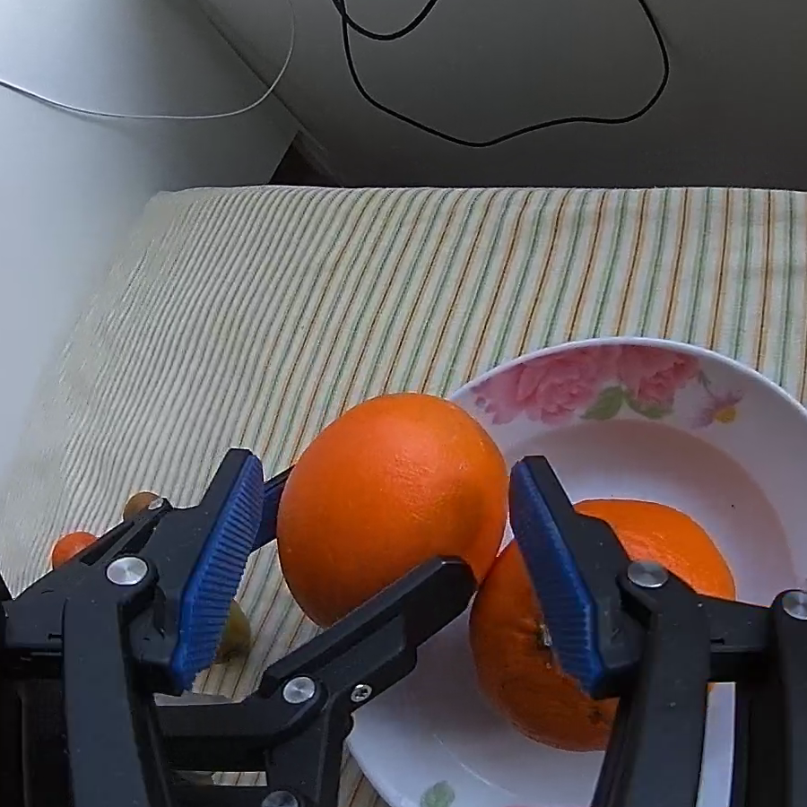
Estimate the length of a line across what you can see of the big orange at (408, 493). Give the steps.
Physical span ≈ 6.0 cm
Endpoints: (277, 535), (504, 464)
Span in the image = √((504 − 277)² + (535 − 464)²) = 238 px
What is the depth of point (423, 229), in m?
0.274
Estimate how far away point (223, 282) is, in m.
0.345
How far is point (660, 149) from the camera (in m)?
0.420
